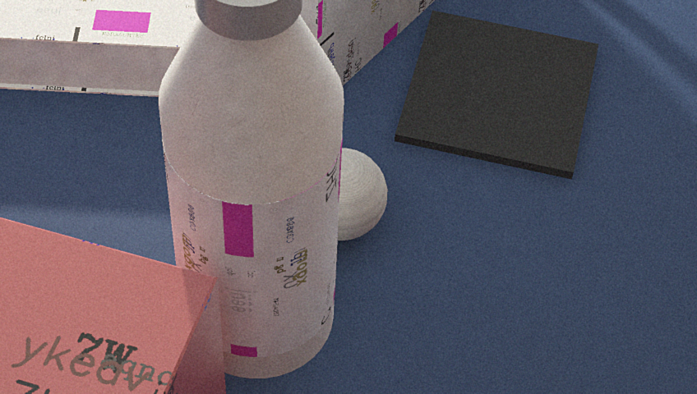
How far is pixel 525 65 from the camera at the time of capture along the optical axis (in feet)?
1.932

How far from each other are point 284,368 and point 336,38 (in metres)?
0.138

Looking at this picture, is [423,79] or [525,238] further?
[423,79]

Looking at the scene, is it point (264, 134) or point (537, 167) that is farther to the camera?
point (537, 167)

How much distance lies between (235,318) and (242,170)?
0.081 meters

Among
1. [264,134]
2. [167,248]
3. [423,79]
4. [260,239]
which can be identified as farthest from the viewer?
[423,79]

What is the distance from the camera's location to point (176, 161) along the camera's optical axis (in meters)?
0.417

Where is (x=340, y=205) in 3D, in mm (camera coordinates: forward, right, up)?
(511, -3, -3)

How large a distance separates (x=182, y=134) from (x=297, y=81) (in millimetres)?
38

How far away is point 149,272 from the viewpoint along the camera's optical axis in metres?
0.433

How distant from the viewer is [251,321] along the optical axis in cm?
46.8

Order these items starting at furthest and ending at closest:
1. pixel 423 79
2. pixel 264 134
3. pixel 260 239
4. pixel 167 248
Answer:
1. pixel 423 79
2. pixel 167 248
3. pixel 260 239
4. pixel 264 134

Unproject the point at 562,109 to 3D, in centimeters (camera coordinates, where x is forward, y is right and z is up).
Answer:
(57.5, 8.8, 3.6)

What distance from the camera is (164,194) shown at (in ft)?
1.794

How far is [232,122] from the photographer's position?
0.396 m

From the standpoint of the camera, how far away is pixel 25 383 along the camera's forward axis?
0.408 meters

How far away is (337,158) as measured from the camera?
429 mm

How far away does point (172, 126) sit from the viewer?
0.408 meters

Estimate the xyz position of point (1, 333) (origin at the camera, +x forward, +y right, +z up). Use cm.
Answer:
(41.8, -10.4, -4.1)

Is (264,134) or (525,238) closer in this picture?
(264,134)

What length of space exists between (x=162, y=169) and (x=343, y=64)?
0.283ft

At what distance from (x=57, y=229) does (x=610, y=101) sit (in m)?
0.232

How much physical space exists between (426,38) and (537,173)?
0.267 feet
